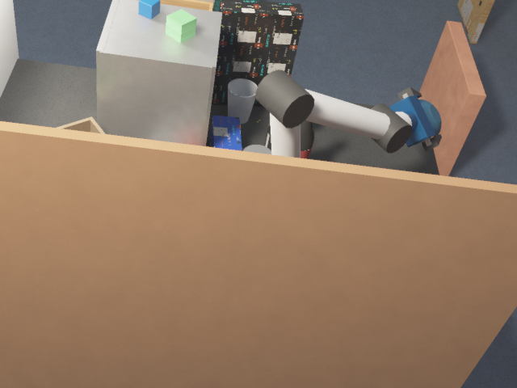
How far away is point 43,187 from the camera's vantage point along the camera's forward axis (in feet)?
3.698

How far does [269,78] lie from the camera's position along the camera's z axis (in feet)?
4.062

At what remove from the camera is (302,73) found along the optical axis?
11.874 ft

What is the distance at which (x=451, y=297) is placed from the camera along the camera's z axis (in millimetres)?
1315

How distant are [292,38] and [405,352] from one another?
79.0 cm

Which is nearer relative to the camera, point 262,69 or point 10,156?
point 10,156

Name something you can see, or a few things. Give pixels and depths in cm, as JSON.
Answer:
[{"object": "cup", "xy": [241, 99], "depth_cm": 174.9}, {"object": "box", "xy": [255, 42], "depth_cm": 173.3}]

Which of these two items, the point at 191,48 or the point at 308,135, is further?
the point at 308,135

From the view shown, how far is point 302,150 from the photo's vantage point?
160.5 cm

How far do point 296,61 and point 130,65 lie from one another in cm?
234.1

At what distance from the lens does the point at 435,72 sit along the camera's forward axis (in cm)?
328.0

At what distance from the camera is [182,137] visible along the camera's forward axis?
1.566 meters

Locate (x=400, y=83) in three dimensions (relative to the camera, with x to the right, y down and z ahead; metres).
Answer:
(0.734, -0.571, 3.689)

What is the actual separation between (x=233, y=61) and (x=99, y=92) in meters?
0.404

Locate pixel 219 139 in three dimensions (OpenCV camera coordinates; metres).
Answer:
(-0.091, -0.126, 1.651)

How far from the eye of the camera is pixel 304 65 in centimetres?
367.2

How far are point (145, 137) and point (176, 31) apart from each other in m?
0.245

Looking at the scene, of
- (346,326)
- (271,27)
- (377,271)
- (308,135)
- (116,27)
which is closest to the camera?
(377,271)
